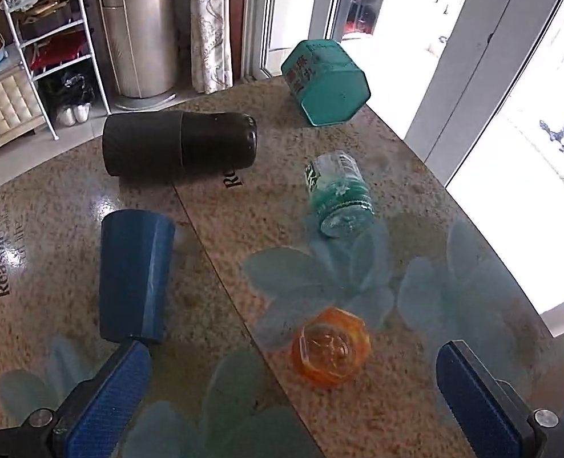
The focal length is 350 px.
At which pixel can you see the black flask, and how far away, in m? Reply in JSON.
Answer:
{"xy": [181, 144], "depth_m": 0.371}

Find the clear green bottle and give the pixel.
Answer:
(339, 201)

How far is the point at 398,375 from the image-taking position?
0.320 m

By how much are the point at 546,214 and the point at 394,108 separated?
105.8 centimetres

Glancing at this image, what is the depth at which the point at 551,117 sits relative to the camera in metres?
1.676

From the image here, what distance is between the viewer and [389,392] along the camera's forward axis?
0.310 m

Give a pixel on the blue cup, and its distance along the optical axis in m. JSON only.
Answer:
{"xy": [135, 276], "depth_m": 0.291}

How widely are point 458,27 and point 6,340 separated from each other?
3.092 feet

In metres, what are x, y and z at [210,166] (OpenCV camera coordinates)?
(-0.083, -0.074, 0.402)

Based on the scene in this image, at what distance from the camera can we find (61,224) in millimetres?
375

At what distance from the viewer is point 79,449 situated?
0.060m

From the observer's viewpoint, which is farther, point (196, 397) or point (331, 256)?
point (331, 256)

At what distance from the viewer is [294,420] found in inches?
11.46

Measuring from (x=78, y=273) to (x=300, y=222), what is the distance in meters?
0.265

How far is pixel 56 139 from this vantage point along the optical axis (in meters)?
1.459

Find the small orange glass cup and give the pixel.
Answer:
(330, 348)

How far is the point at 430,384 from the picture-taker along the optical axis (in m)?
0.315

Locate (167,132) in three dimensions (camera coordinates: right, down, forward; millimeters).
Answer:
(-128, -109, 368)

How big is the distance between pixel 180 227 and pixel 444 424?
1.181 feet

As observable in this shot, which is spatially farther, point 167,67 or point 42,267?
point 167,67

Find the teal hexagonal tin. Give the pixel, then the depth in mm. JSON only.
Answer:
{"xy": [326, 85], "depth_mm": 433}

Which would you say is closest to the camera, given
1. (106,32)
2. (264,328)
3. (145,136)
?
(264,328)
